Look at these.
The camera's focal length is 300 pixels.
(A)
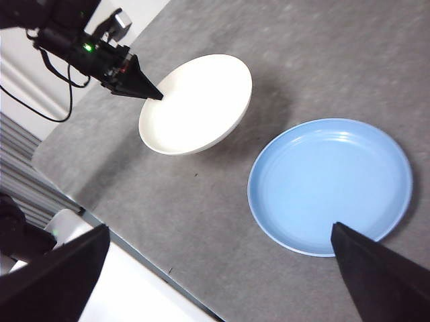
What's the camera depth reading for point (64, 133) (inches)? 29.4
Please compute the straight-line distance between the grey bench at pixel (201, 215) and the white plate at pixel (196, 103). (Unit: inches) 7.3
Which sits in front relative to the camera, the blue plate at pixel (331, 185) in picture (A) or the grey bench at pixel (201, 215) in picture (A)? blue plate
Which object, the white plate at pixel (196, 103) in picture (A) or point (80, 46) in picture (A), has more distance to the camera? white plate at pixel (196, 103) in picture (A)
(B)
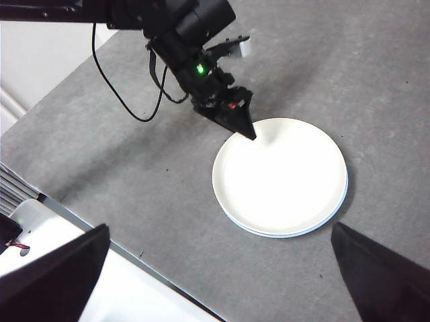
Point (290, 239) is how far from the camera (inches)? 17.2
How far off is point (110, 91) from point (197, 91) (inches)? 16.0
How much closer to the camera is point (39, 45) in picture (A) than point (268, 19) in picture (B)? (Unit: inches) 13.6
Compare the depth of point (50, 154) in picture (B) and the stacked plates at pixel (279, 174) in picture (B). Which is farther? point (50, 154) in picture (B)
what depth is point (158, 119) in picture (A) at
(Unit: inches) 19.6
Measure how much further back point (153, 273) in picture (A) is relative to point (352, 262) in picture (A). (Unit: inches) 13.5
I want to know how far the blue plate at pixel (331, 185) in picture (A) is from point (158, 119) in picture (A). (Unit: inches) 11.2
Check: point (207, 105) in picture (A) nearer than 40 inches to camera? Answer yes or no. yes
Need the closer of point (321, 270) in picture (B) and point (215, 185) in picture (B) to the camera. point (321, 270) in picture (B)
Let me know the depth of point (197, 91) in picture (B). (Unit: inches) 16.4
